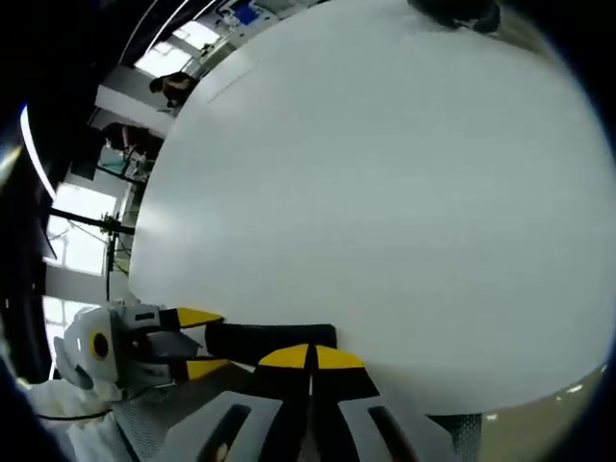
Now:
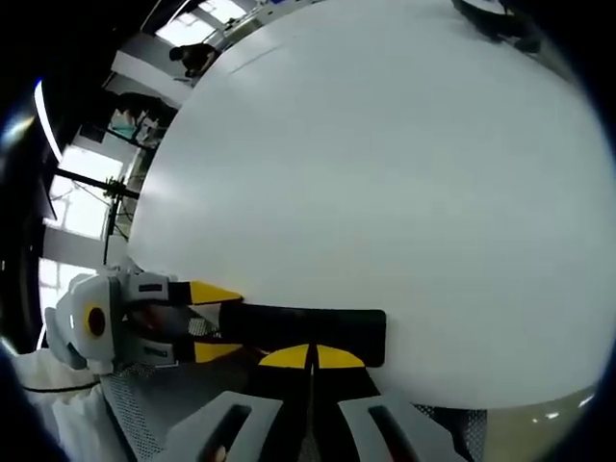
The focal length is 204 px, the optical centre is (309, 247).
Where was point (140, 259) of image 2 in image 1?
[139, 292]
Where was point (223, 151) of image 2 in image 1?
[207, 179]
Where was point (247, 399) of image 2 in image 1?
on the gripper
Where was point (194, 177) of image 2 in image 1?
[184, 207]
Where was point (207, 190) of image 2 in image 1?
[196, 218]
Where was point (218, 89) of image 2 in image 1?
[198, 117]
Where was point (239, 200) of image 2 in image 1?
[225, 226]
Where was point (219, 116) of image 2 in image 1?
[202, 146]
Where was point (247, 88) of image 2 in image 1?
[225, 114]
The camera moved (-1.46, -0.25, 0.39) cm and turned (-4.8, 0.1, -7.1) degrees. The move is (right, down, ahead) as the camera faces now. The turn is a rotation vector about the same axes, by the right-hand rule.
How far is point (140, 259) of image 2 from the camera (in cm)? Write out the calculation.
Match in image 1: (139, 292)
Lens distortion: too large to triangulate
Depth ≈ 41.5 cm
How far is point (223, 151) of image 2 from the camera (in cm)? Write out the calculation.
Match in image 1: (207, 179)
Lens distortion: too large to triangulate
Depth ≈ 26.3 cm
